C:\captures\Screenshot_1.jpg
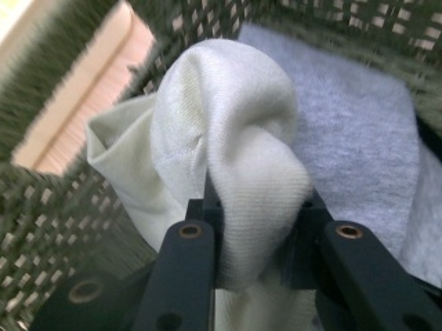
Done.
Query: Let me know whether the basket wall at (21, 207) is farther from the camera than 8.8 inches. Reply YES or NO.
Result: NO.
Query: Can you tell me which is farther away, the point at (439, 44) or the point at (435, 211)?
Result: The point at (439, 44).
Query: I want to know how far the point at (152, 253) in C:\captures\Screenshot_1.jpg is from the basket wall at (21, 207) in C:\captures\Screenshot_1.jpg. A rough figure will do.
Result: 3 inches.
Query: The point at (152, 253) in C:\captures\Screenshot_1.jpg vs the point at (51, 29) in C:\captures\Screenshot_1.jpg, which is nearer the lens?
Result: The point at (51, 29) in C:\captures\Screenshot_1.jpg.
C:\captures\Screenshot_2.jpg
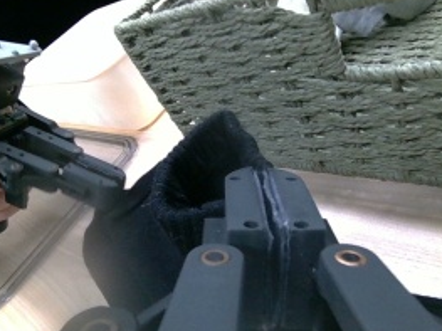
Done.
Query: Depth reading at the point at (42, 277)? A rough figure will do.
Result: 11 inches.
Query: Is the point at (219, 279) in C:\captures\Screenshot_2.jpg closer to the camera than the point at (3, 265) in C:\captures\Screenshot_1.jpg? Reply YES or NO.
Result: YES.
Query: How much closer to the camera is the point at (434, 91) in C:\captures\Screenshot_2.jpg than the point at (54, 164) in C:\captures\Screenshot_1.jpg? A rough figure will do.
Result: 4 inches.
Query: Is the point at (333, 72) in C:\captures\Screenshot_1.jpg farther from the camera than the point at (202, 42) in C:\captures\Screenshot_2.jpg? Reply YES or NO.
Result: NO.
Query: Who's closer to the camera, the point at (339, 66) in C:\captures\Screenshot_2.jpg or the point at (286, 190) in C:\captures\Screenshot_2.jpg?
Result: The point at (286, 190) in C:\captures\Screenshot_2.jpg.
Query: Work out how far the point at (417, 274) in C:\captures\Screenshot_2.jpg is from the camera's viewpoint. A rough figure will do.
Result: 6 inches.
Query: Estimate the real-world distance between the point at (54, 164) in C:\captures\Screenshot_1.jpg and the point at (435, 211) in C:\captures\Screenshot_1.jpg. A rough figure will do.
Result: 10 inches.
